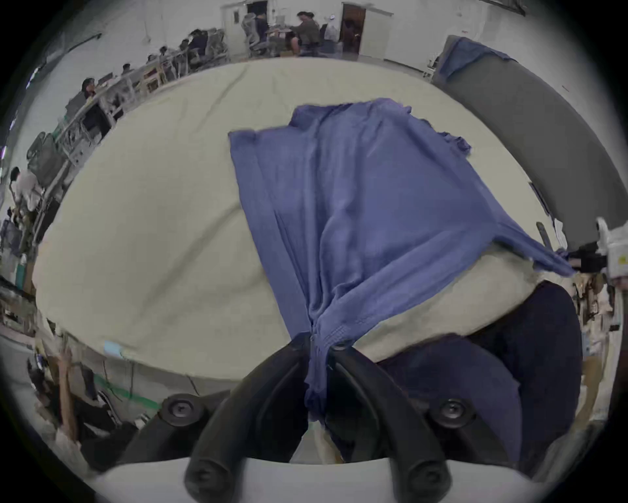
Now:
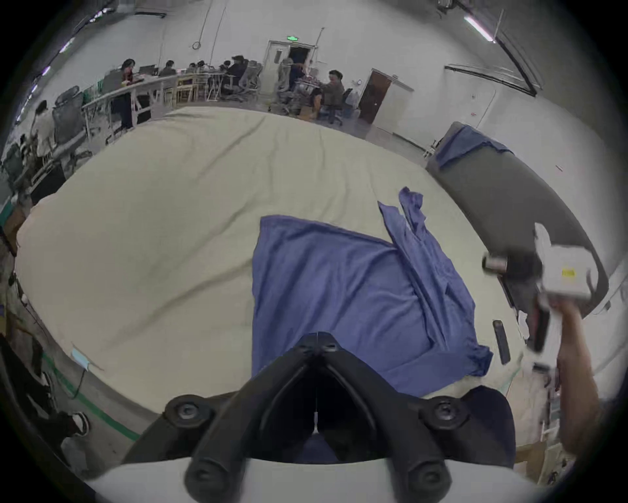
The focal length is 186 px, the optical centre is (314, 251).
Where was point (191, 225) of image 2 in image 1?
[209, 158]
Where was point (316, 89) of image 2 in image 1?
[288, 33]
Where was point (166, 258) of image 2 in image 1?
[189, 196]
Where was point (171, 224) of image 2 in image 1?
[187, 165]
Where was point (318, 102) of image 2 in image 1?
[296, 45]
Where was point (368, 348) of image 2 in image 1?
[443, 238]
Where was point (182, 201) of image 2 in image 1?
[191, 144]
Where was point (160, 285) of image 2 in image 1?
[188, 224]
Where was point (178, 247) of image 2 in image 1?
[200, 180]
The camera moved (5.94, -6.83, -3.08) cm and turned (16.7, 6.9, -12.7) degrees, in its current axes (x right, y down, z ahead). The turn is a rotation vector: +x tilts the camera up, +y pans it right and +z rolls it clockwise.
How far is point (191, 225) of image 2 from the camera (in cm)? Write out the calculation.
Same point in image 1: (209, 158)
Lens distortion: too large to triangulate
Estimated depth ≈ 30.9 cm
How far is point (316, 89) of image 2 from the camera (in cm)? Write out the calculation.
Same point in image 1: (288, 33)
Lens distortion: too large to triangulate
Estimated depth ≈ 296.1 cm
